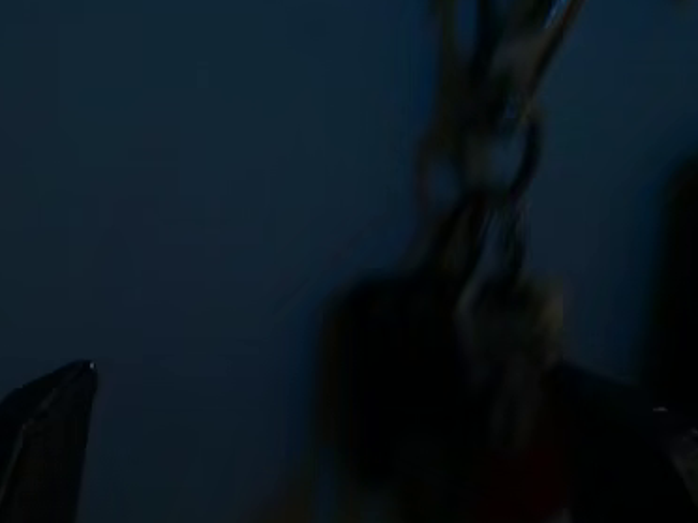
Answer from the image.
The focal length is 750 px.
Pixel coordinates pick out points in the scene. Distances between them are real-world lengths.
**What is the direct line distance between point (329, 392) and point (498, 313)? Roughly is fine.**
39mm

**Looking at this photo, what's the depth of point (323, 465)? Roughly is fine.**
164mm

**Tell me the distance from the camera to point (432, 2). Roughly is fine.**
147mm

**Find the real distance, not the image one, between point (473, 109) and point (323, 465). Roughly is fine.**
82mm

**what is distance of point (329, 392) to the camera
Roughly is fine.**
161mm

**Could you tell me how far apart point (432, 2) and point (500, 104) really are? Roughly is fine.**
25mm

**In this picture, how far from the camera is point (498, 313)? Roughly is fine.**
152mm

